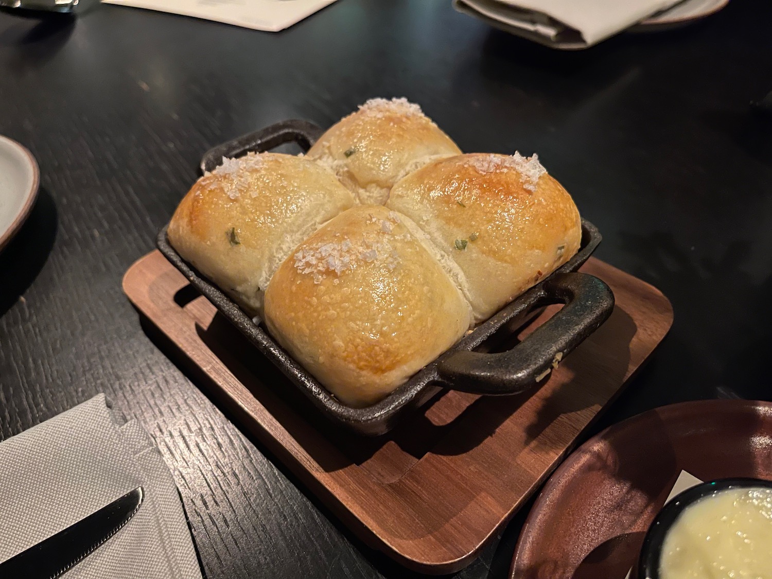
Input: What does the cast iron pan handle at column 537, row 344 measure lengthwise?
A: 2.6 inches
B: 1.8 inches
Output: A
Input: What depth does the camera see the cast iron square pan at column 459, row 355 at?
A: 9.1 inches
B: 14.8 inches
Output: A
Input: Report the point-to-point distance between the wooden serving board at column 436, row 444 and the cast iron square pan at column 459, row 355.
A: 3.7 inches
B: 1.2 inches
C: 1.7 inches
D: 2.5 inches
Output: C
